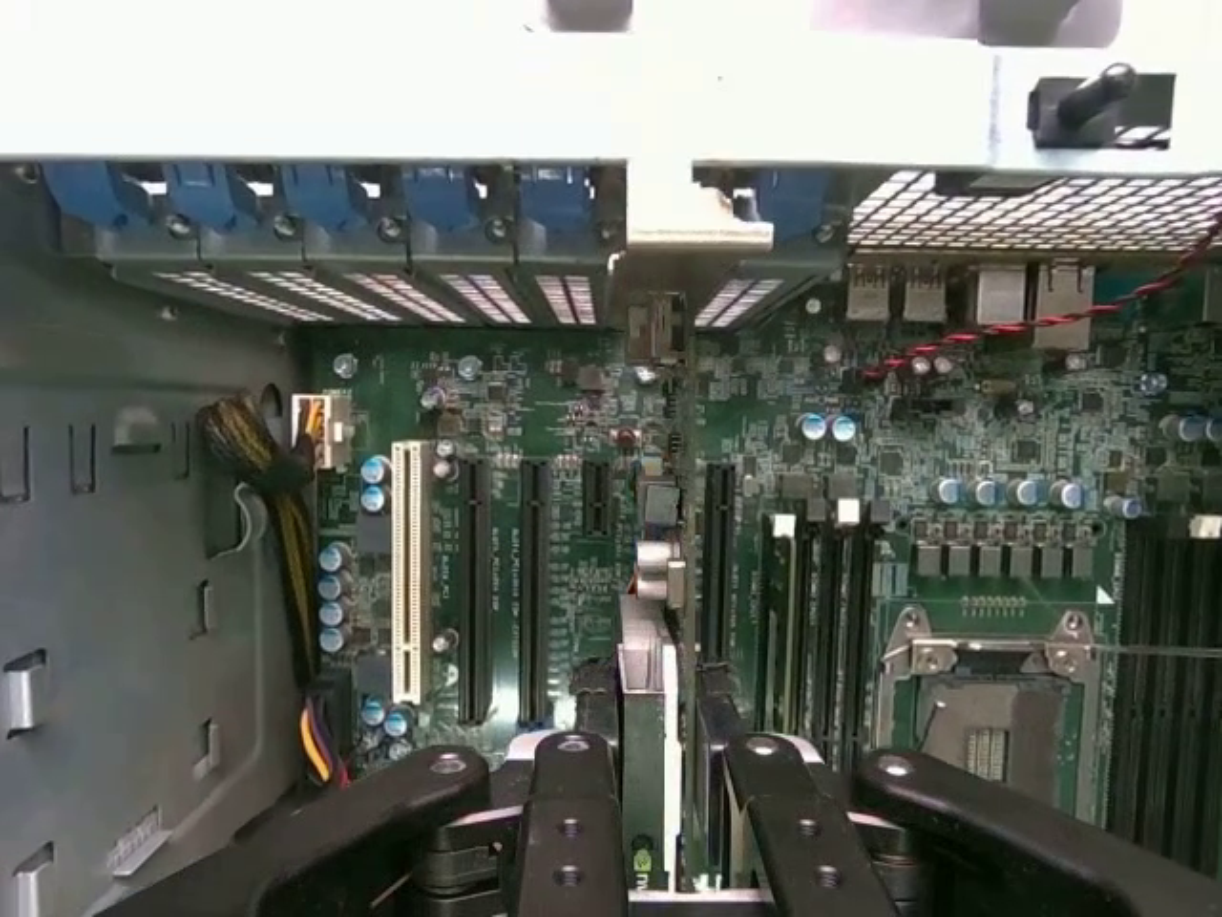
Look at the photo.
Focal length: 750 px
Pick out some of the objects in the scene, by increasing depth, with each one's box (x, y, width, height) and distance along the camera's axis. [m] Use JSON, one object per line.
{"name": "blue plastic clip", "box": [756, 168, 73, 75], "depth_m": 0.130}
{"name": "blue plastic clip", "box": [42, 162, 111, 67], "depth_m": 0.130}
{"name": "blue plastic clip", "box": [162, 162, 96, 71], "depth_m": 0.131}
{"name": "blue plastic clip", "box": [279, 164, 90, 69], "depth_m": 0.131}
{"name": "white PCI slot", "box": [391, 441, 42, 264], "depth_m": 0.242}
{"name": "black PCIe slot", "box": [582, 460, 31, 77], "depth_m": 0.247}
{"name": "blue capacitor", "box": [831, 415, 26, 28], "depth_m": 0.247}
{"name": "blue capacitor", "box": [359, 455, 32, 30], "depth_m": 0.248}
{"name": "blue capacitor", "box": [359, 485, 27, 29], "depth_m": 0.248}
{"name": "green motherboard", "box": [307, 283, 915, 588], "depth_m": 0.249}
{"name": "black PCIe slot", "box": [458, 458, 35, 266], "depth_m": 0.250}
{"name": "blue capacitor", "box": [317, 543, 36, 30], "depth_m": 0.250}
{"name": "blue capacitor", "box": [319, 602, 27, 27], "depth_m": 0.251}
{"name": "black PCIe slot", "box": [519, 460, 33, 264], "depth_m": 0.251}
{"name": "blue capacitor", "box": [319, 627, 27, 26], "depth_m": 0.251}
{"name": "black memory slot", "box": [811, 522, 31, 240], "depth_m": 0.252}
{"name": "blue capacitor", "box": [384, 709, 28, 30], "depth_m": 0.253}
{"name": "blue capacitor", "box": [361, 697, 25, 31], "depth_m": 0.253}
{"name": "black PCIe slot", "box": [701, 464, 34, 197], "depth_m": 0.254}
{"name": "black memory slot", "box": [838, 525, 36, 249], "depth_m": 0.255}

